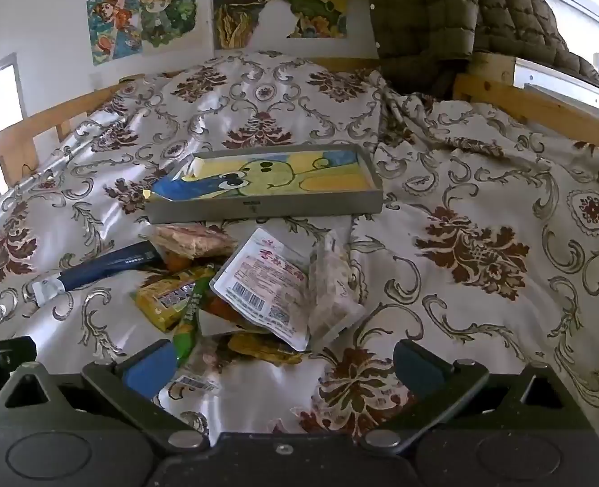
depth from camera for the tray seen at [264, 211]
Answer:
478mm
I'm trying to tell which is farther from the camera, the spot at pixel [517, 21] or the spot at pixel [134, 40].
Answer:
the spot at pixel [134, 40]
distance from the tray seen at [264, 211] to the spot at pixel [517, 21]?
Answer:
941mm
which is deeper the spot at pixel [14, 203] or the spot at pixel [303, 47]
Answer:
the spot at pixel [303, 47]
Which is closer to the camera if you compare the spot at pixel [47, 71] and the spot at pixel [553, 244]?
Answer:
the spot at pixel [553, 244]
